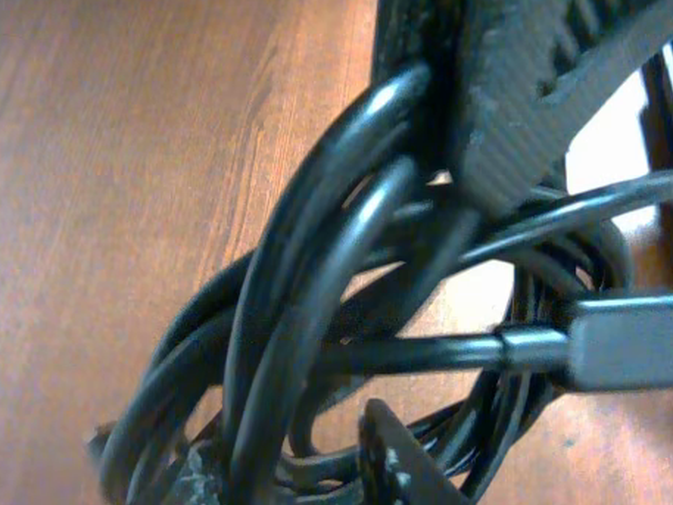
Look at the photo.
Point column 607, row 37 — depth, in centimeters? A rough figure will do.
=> 6 centimeters
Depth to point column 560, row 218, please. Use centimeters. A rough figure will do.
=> 9 centimeters
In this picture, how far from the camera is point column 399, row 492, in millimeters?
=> 63 millimeters
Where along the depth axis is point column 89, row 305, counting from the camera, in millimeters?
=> 387 millimeters
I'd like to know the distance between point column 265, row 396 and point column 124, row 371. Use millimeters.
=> 331 millimeters
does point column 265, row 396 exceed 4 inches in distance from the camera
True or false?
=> False
